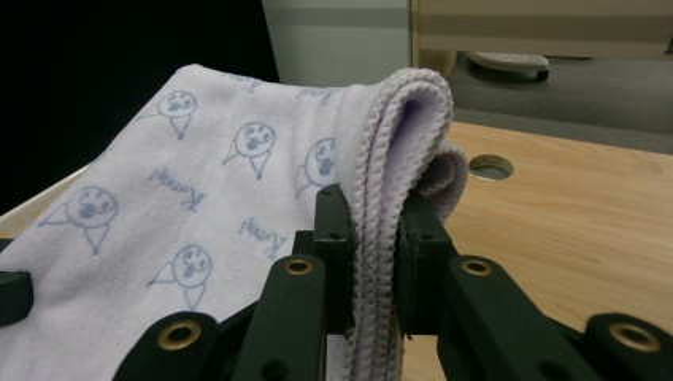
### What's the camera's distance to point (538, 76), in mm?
Roughly 1657 millimeters.

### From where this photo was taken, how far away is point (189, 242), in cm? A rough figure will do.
Around 13 centimeters.

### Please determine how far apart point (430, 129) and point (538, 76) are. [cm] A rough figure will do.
Roughly 191 centimeters.

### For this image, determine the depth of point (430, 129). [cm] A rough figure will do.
I'd say 9 centimeters.

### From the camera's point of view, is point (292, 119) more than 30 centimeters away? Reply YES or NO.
NO

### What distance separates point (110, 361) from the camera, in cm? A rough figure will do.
Looks like 12 centimeters.

